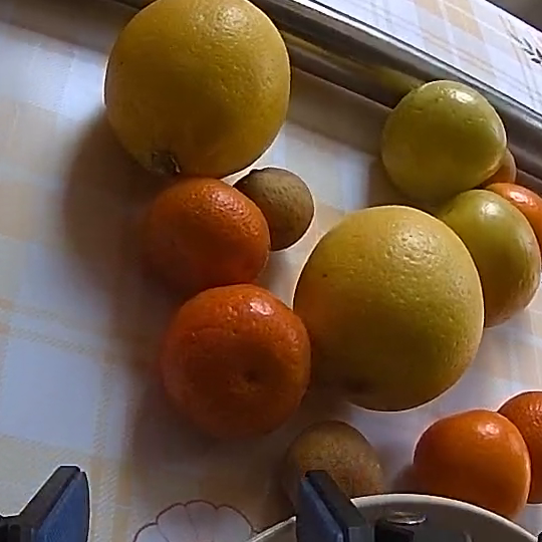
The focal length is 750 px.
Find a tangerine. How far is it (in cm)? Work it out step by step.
Position in the image: (235, 350)
Edge pixels: (159, 373), (310, 349)
Span in pixels = √((310 - 159)² + (373 - 349)²) = 153 px
True span ≈ 3.9 cm
Distance = focal length · true span / span in pixels = 750 · 3.9 / 153 = 19.1 cm
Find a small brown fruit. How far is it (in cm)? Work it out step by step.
Position in the image: (274, 192)
Edge pixels: (260, 168), (301, 237)
Span in pixels = √((301 - 260)² + (237 - 168)²) = 80 px
True span ≈ 2.5 cm
Distance = focal length · true span / span in pixels = 750 · 2.5 / 80 = 23.4 cm
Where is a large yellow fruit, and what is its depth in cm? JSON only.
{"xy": [196, 79], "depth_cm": 19.8}
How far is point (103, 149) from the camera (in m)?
0.23
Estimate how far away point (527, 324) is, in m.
0.28
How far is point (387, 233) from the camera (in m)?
0.20
